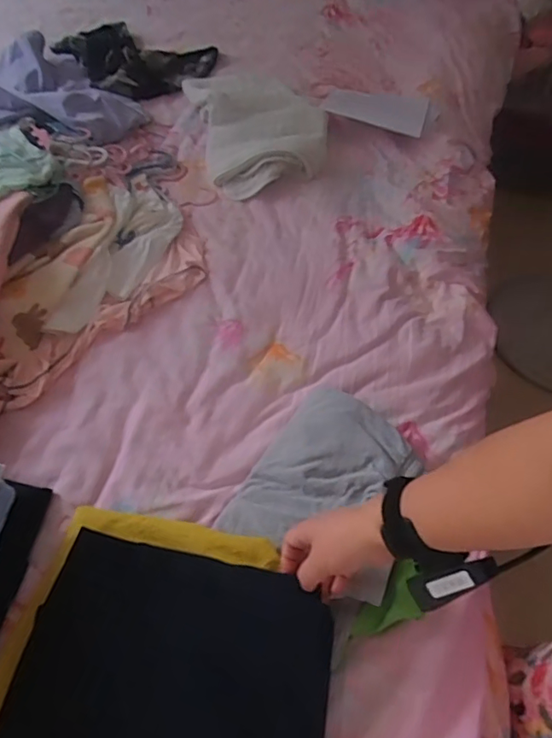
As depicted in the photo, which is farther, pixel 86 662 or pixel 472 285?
pixel 472 285

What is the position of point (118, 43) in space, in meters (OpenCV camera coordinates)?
(-0.310, -0.638, 1.017)

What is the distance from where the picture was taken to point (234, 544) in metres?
0.576

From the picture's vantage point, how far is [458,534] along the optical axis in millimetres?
405

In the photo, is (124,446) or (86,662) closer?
(86,662)

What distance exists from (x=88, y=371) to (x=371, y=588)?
1.485ft

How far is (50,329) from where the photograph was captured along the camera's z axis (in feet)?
2.439

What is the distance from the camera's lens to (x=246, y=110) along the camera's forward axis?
99.1 cm

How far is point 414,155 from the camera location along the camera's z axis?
3.390 feet

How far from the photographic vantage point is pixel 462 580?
1.418 ft

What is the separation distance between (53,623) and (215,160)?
0.792 metres

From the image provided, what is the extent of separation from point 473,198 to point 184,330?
0.606 metres

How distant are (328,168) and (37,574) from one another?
81.4 cm

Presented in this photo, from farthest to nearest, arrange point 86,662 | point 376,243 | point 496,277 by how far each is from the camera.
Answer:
point 496,277
point 376,243
point 86,662

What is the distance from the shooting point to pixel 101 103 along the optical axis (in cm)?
95.8

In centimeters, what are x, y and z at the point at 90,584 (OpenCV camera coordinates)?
(-18.5, 21.5, 53.2)

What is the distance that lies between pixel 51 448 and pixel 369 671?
1.457ft

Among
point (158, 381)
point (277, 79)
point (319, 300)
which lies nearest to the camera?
point (158, 381)

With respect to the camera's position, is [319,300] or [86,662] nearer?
[86,662]

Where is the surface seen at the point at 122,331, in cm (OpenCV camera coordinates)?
(-22.3, -5.4, 76.3)

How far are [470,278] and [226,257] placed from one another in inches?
16.08

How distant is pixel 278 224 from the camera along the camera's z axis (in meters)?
0.917

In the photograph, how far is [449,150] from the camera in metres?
1.016
